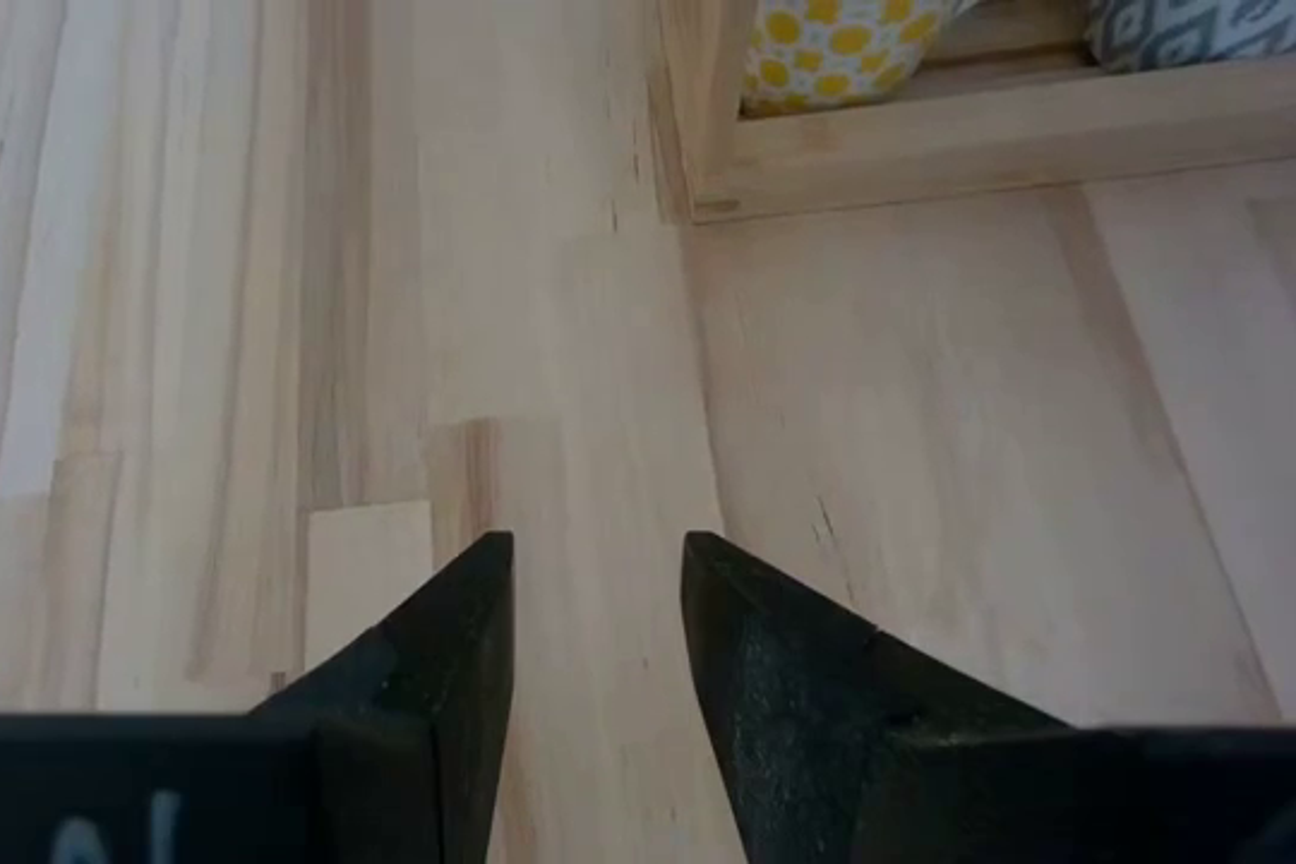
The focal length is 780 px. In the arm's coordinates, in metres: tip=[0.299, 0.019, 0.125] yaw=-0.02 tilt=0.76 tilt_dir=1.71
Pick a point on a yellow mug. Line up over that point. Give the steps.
Yellow mug: at (836, 49)
Spot straight below the gripper: (644, 679)
Offset right in the image ≈ 0.068 m
Offset up in the image ≈ 0.170 m
Image right, in the arm's axes = (cos(yaw), sin(yaw)) = (cos(-0.02), sin(-0.02)) = (1.000, -0.020)
Image up, in the arm's axes = (-sin(yaw), cos(yaw)) = (0.020, 1.000)
Move = offset right * image right + offset up * image up = 0.068 * (1.000, -0.020) + 0.170 * (0.020, 1.000) = (0.071, 0.169) m
Goal = tip + move = (0.299, 0.019) + (0.071, 0.169) = (0.370, 0.188) m
Length of the move = sqrt(0.071^2 + 0.169^2) = 0.183 m
Lined up before moving (within 0.02 m)? 0.183 >= 0.02, so no
